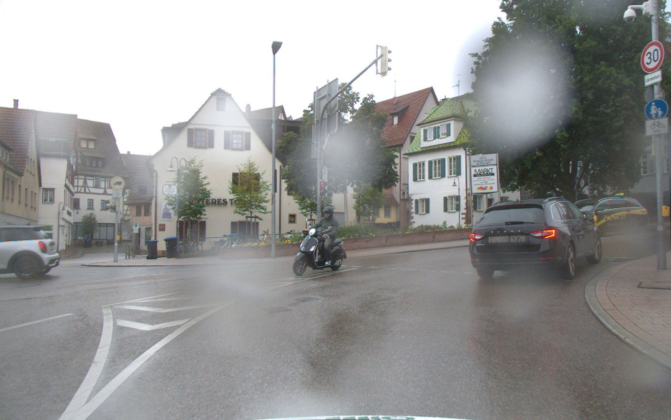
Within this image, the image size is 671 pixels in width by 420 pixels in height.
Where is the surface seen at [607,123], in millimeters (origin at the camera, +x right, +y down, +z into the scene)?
(13738, -4095, 29134)

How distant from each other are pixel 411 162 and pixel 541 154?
19821 millimetres

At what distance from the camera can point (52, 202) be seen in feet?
185

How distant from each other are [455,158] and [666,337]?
4479 centimetres

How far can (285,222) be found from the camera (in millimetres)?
40676

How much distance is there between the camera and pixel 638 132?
28705mm

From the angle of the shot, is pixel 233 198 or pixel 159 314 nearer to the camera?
pixel 159 314

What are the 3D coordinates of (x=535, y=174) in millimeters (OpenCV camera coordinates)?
(11004, -1750, 31986)

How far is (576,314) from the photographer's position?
7.36 meters

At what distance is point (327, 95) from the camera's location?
21.6 metres

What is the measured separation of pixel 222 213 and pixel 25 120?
2366 cm

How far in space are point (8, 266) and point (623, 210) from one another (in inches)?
839

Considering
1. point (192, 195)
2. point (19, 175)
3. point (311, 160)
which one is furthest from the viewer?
point (19, 175)

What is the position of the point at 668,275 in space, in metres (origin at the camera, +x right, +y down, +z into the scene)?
(5.69, 1.15, 9.80)

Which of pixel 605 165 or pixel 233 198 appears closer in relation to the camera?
pixel 605 165

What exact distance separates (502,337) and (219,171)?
1266 inches

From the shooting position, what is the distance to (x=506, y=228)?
9.95 meters

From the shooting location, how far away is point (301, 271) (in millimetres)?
14350

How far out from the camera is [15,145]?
48.0 metres

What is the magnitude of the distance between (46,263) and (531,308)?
1297 cm

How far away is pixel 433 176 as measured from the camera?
51718mm

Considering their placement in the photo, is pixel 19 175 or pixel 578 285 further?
pixel 19 175

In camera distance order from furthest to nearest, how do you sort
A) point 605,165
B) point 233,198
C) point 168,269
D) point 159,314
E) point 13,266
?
point 233,198 → point 605,165 → point 168,269 → point 13,266 → point 159,314
